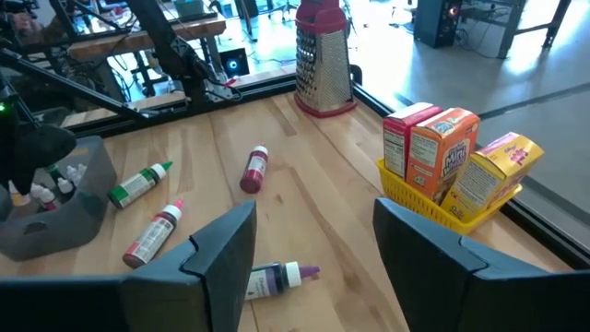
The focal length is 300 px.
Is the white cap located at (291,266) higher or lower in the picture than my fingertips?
lower
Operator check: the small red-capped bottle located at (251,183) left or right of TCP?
left
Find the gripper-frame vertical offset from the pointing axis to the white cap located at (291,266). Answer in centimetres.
down by 17.9 cm
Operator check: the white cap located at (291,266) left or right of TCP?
left
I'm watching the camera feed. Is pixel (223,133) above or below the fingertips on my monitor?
above
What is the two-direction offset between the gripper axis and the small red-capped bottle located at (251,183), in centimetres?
left by 7.8 cm; down by 14.4 cm
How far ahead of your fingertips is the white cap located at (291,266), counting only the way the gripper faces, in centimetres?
18.8 cm
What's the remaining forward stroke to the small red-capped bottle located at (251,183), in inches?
13.5 in
